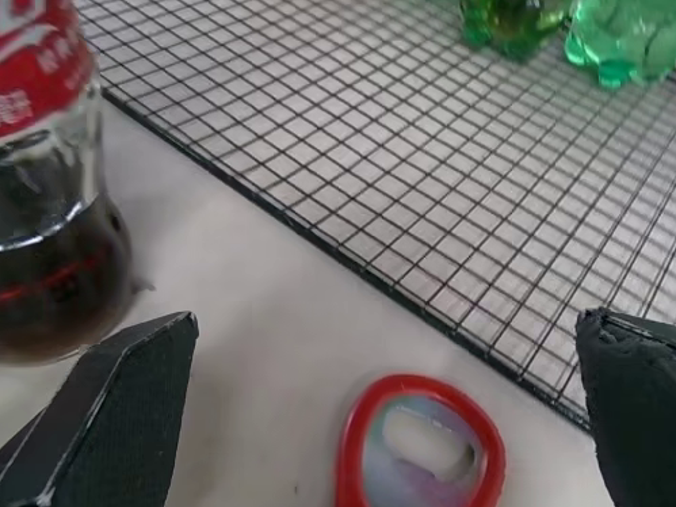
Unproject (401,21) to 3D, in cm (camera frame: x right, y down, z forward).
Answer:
(3.7, -13.4, 31.2)

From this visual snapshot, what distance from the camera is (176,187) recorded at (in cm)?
19.9

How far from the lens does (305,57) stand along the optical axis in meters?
0.269

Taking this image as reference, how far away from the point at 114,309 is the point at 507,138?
0.197 m

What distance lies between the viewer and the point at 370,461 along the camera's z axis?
142 mm

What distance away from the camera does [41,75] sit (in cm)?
9.8

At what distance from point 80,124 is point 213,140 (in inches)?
4.25

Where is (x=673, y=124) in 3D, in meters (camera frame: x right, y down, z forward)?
(0.191, -0.074, 0.305)

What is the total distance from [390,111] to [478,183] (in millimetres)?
56

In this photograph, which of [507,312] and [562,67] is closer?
[507,312]

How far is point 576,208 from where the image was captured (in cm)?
23.5

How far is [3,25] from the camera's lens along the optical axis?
0.291ft

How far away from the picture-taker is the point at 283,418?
0.481 ft

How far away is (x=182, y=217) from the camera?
18.9 cm

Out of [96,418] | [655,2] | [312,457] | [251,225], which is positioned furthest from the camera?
[655,2]

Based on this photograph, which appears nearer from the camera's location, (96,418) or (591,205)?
(96,418)

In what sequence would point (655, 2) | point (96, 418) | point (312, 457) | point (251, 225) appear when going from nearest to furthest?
point (96, 418) < point (312, 457) < point (251, 225) < point (655, 2)

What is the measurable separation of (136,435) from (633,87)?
348mm

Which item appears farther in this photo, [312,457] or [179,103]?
[179,103]

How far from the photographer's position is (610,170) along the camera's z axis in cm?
26.1

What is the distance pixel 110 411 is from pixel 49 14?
0.242 ft

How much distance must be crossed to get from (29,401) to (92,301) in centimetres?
3.2

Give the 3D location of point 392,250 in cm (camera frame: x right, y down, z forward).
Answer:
(2.0, -0.1, 19.7)
